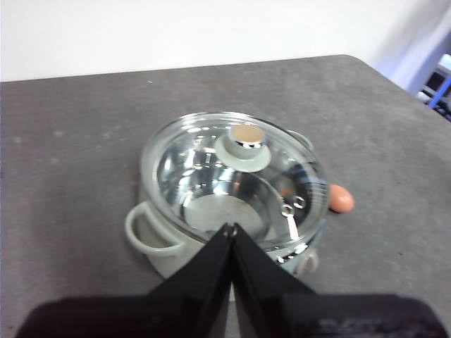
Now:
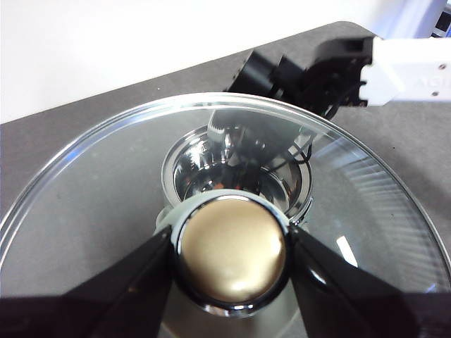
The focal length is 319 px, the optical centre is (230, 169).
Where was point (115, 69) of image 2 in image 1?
[105, 51]
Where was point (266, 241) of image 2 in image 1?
moved
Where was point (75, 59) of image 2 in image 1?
[61, 29]
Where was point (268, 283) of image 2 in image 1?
moved
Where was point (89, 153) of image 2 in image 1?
moved
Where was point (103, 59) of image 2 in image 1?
[93, 36]
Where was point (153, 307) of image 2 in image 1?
on the gripper
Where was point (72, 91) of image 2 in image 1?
[49, 65]
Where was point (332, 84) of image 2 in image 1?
moved
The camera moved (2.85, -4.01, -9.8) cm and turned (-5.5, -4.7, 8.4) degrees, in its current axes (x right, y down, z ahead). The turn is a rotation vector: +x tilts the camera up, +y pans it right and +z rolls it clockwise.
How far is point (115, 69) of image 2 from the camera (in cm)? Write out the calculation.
Same point in image 1: (105, 51)
Lens distortion: small
Corrected for the turn = (105, 51) rotated by (5.5, 4.7, -8.4) degrees = (112, 37)
Shift in y = 37 − 69 = -32 px
Pixels from centre = 37 − 169 = -132 px
Depth = (focal length × move down − pixels from centre × move ahead) ÷ shift = (319 × (-4.01) − (-132) × (-9.8)) ÷ (-32) = (-1279.19 − 1293.6) ÷ (-32) = -2572.79 ÷ (-32) = 80.4 cm
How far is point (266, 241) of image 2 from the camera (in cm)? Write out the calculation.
Same point in image 1: it moved, so can't triangulate
Estimated depth ≈ 10.9 cm
